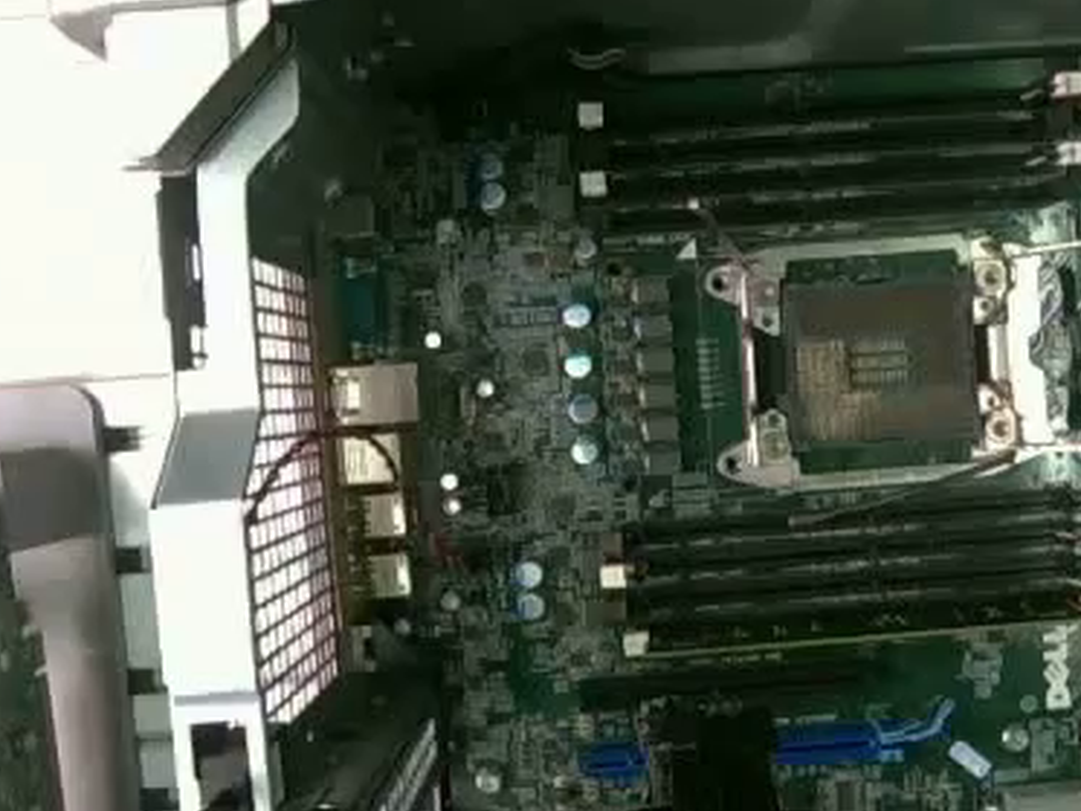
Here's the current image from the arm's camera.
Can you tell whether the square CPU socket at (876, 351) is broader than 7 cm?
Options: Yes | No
No
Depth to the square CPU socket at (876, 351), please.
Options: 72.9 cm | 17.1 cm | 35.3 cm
35.3 cm
